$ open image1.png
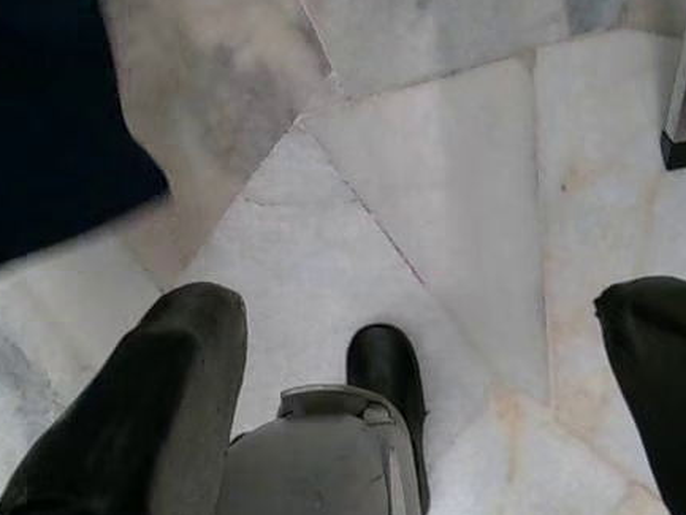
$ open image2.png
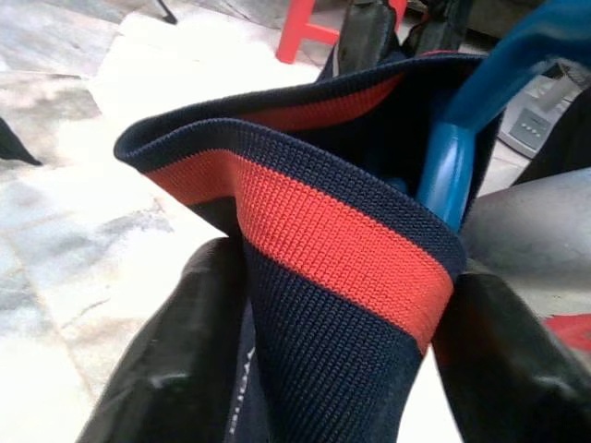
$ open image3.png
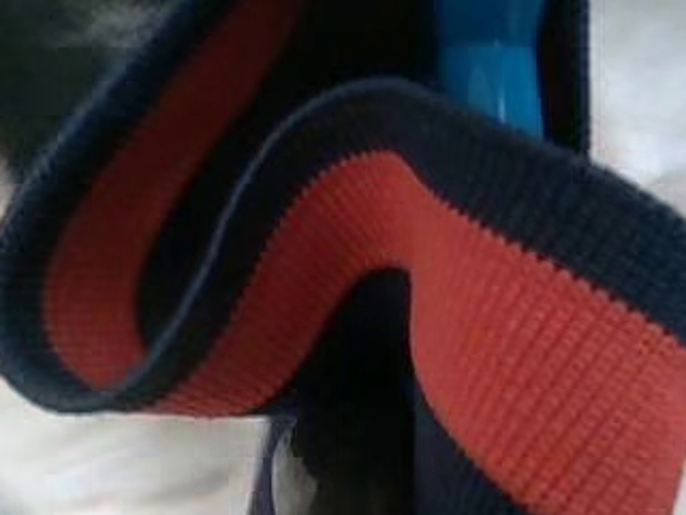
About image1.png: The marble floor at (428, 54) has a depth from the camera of 631 mm.
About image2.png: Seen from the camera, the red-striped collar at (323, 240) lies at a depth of 62 mm.
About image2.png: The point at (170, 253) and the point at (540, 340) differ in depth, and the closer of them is the point at (540, 340).
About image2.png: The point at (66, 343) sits 700 mm from the camera.
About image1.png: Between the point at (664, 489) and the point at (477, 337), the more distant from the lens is the point at (477, 337).
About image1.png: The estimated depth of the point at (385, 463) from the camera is 241 mm.
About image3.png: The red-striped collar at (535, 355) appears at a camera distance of 54 mm.
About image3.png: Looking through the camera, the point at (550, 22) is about 77 mm away.
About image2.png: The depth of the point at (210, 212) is 87 mm.
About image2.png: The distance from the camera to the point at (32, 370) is 670 mm.
